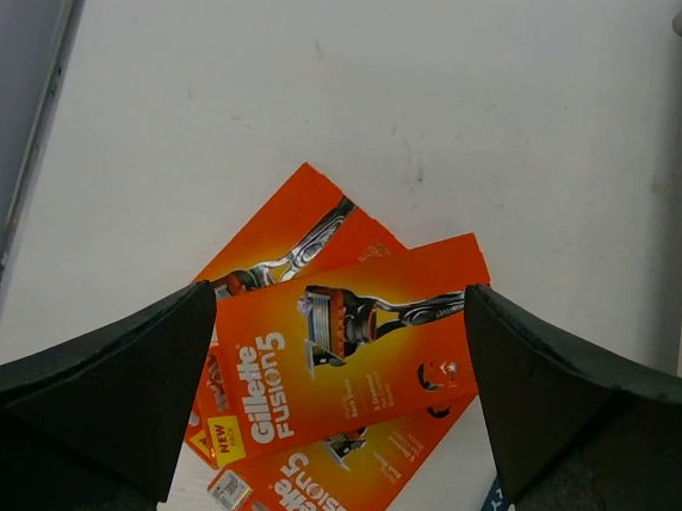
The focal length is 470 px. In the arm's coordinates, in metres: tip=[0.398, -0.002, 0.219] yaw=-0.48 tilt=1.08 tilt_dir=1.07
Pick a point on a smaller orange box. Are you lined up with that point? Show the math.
Smaller orange box: pixel (343, 475)
Where the gripper would land, going straight down: (339, 311)
Gap right in the image: about 0.005 m
Gap up in the image: about -0.107 m
Image right, in the arm's axes = (cos(yaw), sin(yaw)) = (cos(-0.48), sin(-0.48)) = (0.887, -0.462)
Image up, in the arm's axes = (-sin(yaw), cos(yaw)) = (0.462, 0.887)
Move = gap right * image right + gap up * image up = 0.005 * (0.887, -0.462) + (-0.107) * (0.462, 0.887) = (-0.045, -0.097) m
Goal = tip + move = (0.398, -0.002) + (-0.045, -0.097) = (0.353, -0.099) m
Distance to move = sqrt((-0.045)^2 + (-0.097)^2) = 0.107 m
Lined up (within 0.02 m)? 0.107 >= 0.02, so no
